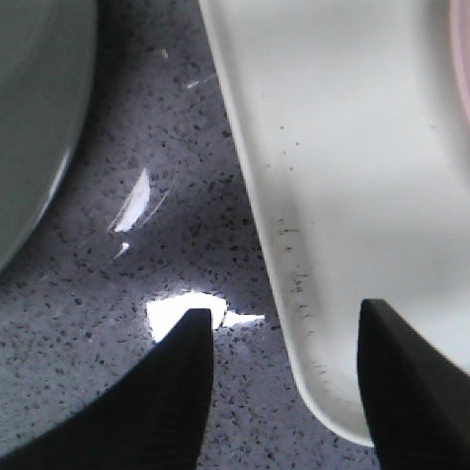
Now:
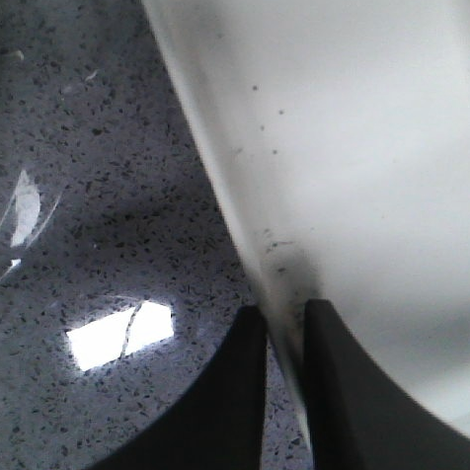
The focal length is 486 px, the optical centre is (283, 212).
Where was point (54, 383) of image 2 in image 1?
hidden
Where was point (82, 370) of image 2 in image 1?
hidden
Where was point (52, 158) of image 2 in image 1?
[181, 155]
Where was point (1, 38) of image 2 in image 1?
[149, 35]
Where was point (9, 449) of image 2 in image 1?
hidden
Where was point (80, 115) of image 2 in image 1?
[212, 116]
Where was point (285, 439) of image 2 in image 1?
out of view
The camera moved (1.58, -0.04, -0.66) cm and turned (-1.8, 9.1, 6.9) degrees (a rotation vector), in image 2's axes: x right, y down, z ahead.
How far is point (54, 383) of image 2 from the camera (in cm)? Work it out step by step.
Same point in image 1: hidden, so can't triangulate
Depth ≈ 18.8 cm
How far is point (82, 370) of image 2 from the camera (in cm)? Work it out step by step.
Same point in image 1: hidden, so can't triangulate
Depth ≈ 18.9 cm
